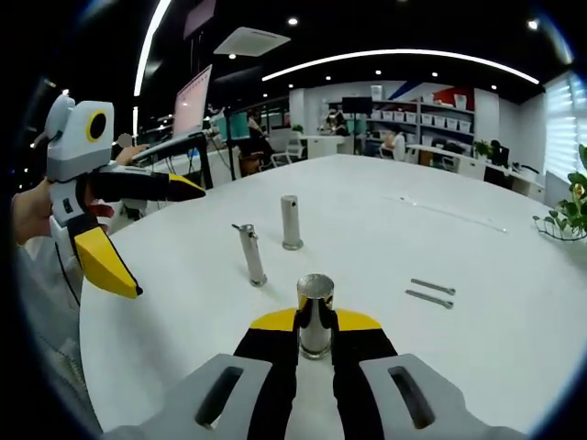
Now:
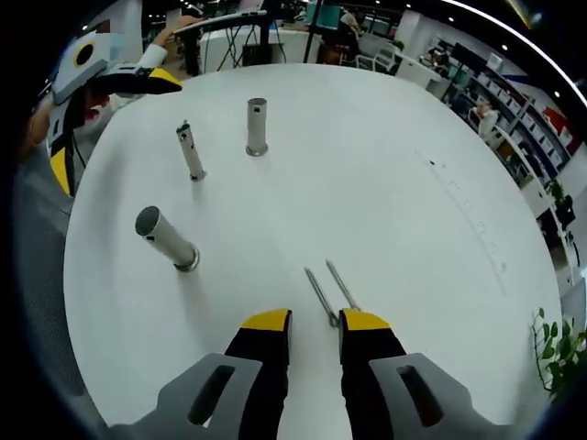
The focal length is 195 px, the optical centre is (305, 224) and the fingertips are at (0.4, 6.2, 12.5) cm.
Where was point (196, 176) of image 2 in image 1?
[259, 281]
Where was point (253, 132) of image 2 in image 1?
[291, 226]
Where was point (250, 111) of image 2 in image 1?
[286, 207]
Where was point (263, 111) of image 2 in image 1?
[297, 205]
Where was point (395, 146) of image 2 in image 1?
[373, 201]
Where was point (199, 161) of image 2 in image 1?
[260, 263]
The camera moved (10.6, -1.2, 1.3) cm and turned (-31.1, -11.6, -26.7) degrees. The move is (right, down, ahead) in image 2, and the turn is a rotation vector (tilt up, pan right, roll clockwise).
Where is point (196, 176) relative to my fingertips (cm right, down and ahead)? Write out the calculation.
In image 1: (259, 281)
Lens distortion: too large to triangulate
Depth by eye: about 17.2 cm
Right of the camera: about -11.1 cm
Down from the camera: about -4.9 cm
Offset = (right, down, depth) - fingertips = (-11.1, -4.9, 17.2) - (0.4, 6.2, 12.5) = (-11.5, -11.1, 4.7) cm
Between the fingers? no
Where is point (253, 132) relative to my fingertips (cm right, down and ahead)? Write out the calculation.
In image 1: (291, 226)
Lens distortion: small
With the camera's turn undone = (291, 226) rotated by (31.1, 11.6, 26.7) degrees = (360, 115)
Shift in x = 360 - 253 = 107 px
Pixels from centre = 360 - 305 = 55 px
Depth = (focal length * move right - pixels from centre * move ahead) / shift = (195 * 10.6 - 55 * 1.3) / 107 = (2067 - 71.5) / 107 = 1995.5 / 107 = 18.6 cm
Right of the camera: about -5.6 cm
Down from the camera: about -9.8 cm
Offset = (right, down, depth) - fingertips = (-5.6, -9.8, 18.6) - (0.4, 6.2, 12.5) = (-6.0, -16.0, 6.1) cm
Between the fingers? no
